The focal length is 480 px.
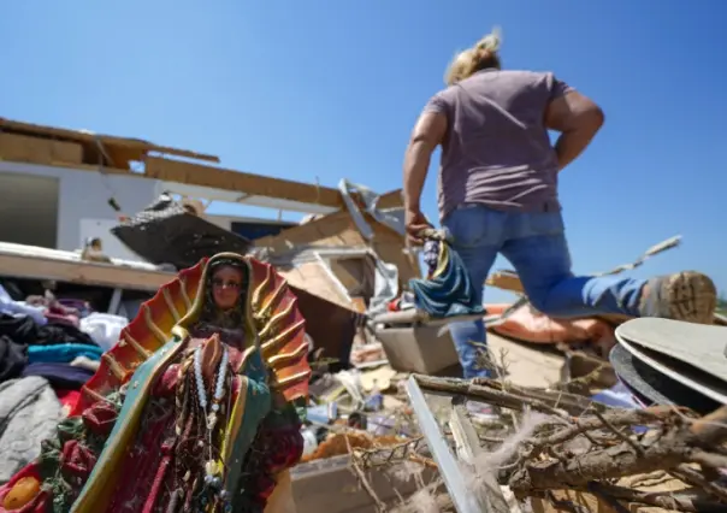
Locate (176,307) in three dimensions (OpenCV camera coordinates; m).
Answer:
(-0.69, 0.19, 1.74)

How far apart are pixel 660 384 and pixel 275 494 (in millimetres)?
1188

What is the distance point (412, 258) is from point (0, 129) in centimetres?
604

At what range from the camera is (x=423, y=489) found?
1.04m

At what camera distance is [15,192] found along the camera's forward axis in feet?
26.5

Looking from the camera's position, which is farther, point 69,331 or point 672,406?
point 69,331

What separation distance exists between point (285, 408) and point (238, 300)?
415mm

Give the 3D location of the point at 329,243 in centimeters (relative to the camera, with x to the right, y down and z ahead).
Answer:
(-48, -18, 667)

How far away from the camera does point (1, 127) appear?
259 inches

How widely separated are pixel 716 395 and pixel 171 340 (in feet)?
4.73

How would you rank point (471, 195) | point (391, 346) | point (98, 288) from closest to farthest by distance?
1. point (471, 195)
2. point (391, 346)
3. point (98, 288)

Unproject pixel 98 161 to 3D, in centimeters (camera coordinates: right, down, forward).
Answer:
(-414, -147, 743)

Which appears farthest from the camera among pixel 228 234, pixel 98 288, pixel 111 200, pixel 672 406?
pixel 111 200

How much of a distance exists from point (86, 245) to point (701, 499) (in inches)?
174

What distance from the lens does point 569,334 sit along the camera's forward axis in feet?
11.3

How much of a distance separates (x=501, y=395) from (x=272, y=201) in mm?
7707

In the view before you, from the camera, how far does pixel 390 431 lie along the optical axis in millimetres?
2334

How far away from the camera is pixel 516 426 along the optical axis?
3.14ft

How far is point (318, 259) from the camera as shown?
566cm

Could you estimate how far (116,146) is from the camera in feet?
24.0

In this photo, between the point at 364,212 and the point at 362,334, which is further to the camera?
the point at 364,212

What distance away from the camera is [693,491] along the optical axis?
0.65 meters

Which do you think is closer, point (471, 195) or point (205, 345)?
point (205, 345)
